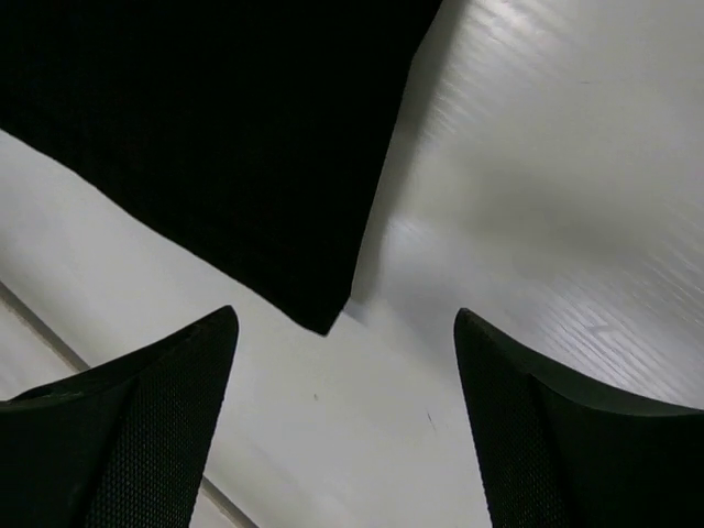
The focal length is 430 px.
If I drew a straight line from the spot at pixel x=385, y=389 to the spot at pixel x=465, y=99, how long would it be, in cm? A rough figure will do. They're about 15 cm apart.
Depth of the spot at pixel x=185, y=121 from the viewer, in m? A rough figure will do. Its depth is about 0.21 m.
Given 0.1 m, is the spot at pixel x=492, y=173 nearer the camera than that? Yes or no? no
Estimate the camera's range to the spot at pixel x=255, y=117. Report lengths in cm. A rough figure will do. 19 cm.
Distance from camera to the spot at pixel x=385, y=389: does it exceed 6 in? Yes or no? yes
